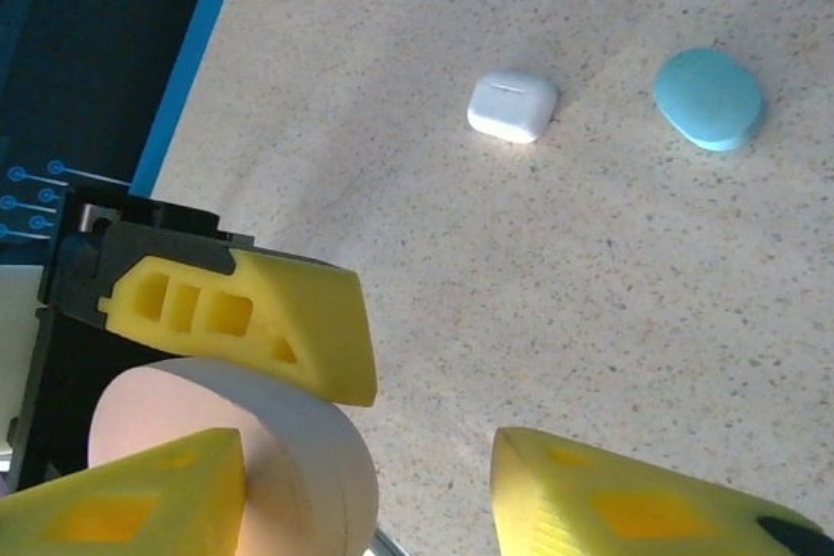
1. Quick one: in the image, is the pink case located at (302, 451) right of the small white case located at (511, 106) or left of it?
left
2. If the robot picked up the pink case located at (302, 451), which way would it have to carry it in the image to reach the pale blue pebble-shaped case located at (707, 98), down or up?
up
3. When the pale blue pebble-shaped case located at (707, 98) is moved to the pink case located at (302, 451), does it go right or left in the photo?
left
4. To reach the pink case located at (302, 451), which is stationary, would the pale blue pebble-shaped case located at (707, 98) move closer to the camera or farther from the camera?
closer
5. would the small white case located at (511, 106) travel farther from the camera or closer to it on its way to the pink case located at (302, 451)?
closer
